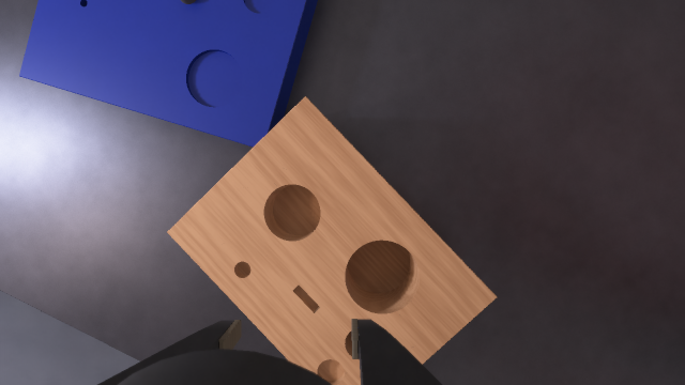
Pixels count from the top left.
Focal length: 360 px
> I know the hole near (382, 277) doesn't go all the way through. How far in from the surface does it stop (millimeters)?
46
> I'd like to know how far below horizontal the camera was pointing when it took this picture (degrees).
87
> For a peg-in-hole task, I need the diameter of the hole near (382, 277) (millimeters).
51
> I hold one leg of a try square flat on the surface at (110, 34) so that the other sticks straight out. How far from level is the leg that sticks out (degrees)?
90
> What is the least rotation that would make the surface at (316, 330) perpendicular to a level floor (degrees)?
90
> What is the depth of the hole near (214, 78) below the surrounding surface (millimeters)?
4
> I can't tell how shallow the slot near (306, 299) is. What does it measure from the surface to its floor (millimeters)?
6
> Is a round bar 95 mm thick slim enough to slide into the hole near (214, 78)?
No
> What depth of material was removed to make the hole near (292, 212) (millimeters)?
26
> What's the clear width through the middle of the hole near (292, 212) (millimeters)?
40
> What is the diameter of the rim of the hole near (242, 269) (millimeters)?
12
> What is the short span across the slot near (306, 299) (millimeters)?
6
